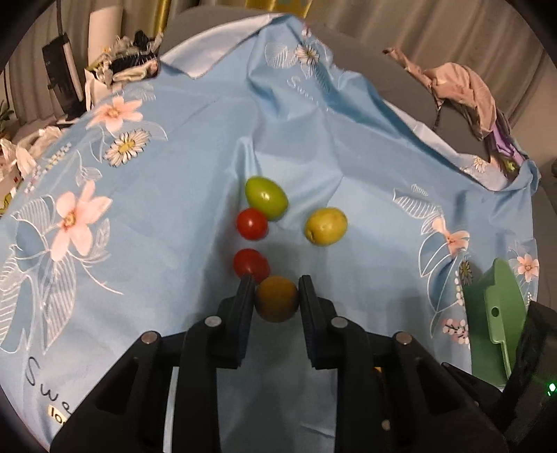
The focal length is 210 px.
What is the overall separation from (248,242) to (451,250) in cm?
27.8

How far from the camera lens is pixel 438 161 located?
44.8 cm

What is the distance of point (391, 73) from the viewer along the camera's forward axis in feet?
1.227

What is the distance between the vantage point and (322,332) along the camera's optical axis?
75 mm

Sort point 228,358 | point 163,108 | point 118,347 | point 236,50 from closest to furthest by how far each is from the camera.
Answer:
point 228,358 < point 118,347 < point 163,108 < point 236,50

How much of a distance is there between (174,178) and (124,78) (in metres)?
0.417

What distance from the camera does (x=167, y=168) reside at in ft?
0.671

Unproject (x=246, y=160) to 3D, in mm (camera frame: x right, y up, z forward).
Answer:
(-33, 68, 208)

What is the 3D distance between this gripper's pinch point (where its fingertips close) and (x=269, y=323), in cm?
4.4

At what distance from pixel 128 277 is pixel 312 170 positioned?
205 mm

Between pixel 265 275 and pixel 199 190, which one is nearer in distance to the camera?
pixel 265 275

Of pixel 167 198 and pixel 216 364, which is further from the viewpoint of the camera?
pixel 167 198

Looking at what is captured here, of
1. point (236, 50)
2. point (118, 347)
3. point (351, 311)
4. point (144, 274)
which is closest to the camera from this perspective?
point (118, 347)

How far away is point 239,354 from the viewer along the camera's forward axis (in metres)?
0.068

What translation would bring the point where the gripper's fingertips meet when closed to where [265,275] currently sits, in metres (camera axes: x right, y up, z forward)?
(-0.011, -0.001, 0.028)

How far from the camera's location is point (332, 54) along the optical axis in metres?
0.314

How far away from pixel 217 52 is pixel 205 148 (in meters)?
0.320

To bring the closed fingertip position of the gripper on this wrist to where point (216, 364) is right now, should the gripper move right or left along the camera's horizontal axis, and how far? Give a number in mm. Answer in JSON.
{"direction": "left", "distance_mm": 23}

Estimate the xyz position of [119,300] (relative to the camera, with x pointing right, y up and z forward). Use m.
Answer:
(-0.123, -0.056, 0.123)

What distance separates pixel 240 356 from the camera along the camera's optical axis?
2.72 inches

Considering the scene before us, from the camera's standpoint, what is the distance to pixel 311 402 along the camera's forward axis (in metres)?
0.119

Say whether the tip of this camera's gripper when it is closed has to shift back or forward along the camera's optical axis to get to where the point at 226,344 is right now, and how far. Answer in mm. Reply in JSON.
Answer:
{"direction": "back", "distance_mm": 62}

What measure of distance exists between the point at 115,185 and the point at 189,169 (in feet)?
0.286

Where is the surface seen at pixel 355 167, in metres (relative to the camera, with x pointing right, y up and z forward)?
(0.109, 0.087, 0.284)

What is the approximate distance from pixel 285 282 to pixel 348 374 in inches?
2.73

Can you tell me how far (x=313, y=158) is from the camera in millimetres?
229

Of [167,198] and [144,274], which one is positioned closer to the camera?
[144,274]
